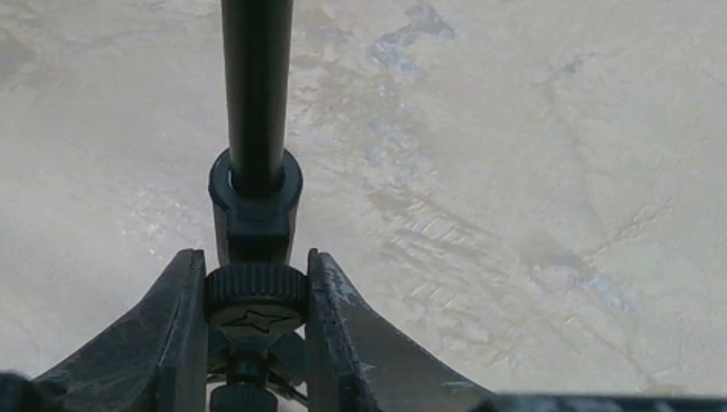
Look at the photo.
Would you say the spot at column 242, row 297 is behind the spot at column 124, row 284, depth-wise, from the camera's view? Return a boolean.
False
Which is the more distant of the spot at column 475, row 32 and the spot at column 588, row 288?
spot at column 475, row 32
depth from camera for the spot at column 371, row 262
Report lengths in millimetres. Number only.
305
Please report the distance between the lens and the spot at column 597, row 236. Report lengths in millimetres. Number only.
333
